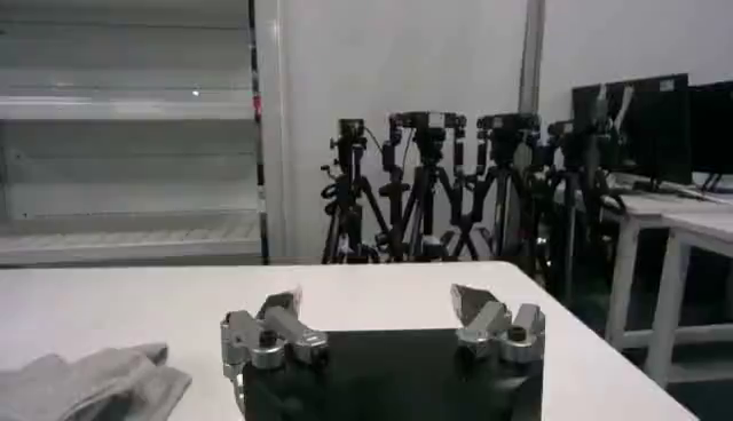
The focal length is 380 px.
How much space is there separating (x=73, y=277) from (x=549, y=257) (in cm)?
124.3

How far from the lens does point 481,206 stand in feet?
4.599

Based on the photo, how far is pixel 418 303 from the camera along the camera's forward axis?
534mm

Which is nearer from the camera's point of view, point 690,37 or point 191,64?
point 191,64

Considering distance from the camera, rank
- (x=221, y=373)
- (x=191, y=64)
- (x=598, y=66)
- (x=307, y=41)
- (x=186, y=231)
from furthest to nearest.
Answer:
(x=598, y=66), (x=307, y=41), (x=191, y=64), (x=186, y=231), (x=221, y=373)

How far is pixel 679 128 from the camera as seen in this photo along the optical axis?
1233mm

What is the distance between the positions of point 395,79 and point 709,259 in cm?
158.2

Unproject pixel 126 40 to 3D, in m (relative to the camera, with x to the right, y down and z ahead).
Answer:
(-0.836, -0.605, 1.282)

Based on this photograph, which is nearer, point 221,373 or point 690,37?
point 221,373

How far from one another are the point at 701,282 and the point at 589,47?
3.789 ft

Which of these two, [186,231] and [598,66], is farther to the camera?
[598,66]

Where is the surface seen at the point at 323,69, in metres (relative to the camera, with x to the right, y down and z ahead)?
(-0.195, -0.607, 1.546)

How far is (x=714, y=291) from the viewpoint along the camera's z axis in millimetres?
1652

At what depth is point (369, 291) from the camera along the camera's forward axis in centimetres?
57.8

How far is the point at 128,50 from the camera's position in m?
1.289

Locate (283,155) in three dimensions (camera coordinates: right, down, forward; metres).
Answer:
(-0.357, -0.256, 1.547)

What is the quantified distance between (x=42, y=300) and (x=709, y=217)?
1513 mm

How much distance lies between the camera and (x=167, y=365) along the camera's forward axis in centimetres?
39.2

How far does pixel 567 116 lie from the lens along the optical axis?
1.758m

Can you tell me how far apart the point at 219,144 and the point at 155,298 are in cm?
91.5

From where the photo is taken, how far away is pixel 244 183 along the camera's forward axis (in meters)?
1.390

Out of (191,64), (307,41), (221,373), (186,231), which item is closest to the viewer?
(221,373)

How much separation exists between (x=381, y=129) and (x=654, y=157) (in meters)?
1.031
